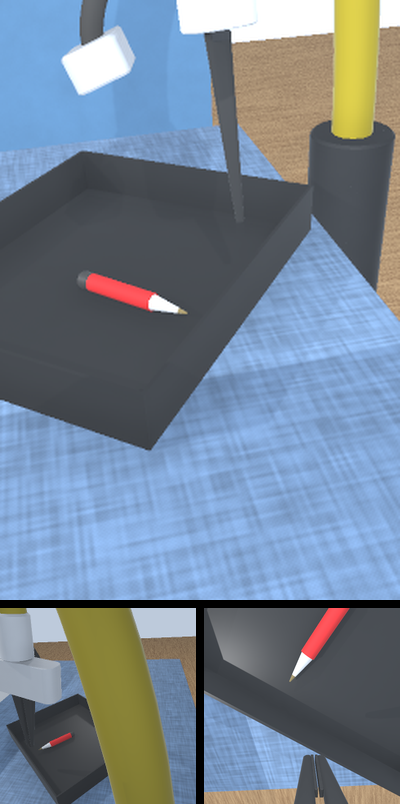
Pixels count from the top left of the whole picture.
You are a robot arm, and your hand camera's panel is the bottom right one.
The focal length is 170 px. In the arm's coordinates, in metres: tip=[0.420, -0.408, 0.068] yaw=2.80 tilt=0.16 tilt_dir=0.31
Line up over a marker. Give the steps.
Marker: at (319, 637)
Where the gripper would land: (317, 718)
Offset right in the image ≈ -0.001 m
Offset up in the image ≈ 0.078 m
Image right, in the arm's axes = (cos(yaw), sin(yaw)) = (cos(2.80), sin(2.80)) = (-0.942, 0.335)
Image up, in the arm's axes = (-sin(yaw), cos(yaw)) = (-0.335, -0.942)
Move = offset right * image right + offset up * image up = -0.001 * (-0.942, 0.335) + 0.078 * (-0.335, -0.942) = (-0.025, -0.074) m
Target = tip + move = (0.420, -0.408) + (-0.025, -0.074) = (0.395, -0.482) m
Distance to move = sqrt((-0.025)^2 + (-0.074)^2) = 0.078 m
Lined up to begin with (within 0.02 m)? 0.078 >= 0.02, so no
